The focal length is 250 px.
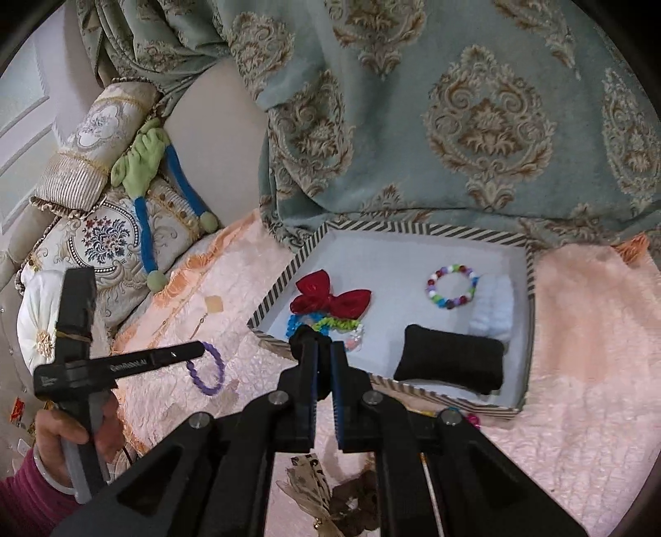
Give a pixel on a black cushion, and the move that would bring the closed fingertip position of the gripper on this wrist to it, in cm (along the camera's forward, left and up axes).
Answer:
[450,363], offset (6.7, -11.7, -3.6)

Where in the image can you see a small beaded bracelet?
(452, 287)

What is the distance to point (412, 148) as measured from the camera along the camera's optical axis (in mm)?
333

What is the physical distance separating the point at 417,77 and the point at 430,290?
327 millimetres

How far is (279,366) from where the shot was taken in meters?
0.296

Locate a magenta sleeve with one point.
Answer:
(36,493)

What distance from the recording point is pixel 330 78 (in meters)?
0.356

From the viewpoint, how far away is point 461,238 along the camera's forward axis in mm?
308

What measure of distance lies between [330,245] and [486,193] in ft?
0.877

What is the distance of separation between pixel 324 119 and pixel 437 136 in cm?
21.5

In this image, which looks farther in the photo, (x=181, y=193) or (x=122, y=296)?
(x=181, y=193)

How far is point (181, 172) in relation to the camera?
736 millimetres

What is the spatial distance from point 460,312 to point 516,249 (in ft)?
0.418

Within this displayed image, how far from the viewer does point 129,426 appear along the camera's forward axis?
0.992ft

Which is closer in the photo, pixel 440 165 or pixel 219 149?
pixel 440 165

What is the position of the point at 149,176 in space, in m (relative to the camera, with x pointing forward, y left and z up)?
(0.680, 0.593, 0.370)

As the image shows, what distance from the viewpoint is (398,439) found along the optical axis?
53mm

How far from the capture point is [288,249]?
1.614ft

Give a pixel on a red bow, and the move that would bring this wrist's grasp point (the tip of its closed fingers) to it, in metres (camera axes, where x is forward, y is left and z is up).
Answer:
(330, 298), offset (0.193, -0.013, 0.016)

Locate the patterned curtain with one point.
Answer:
(454, 124)

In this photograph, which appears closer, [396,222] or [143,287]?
[396,222]

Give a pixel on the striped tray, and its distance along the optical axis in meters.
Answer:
[288, 272], 0.378 meters

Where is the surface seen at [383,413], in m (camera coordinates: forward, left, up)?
(0.065, -0.019, -0.038)
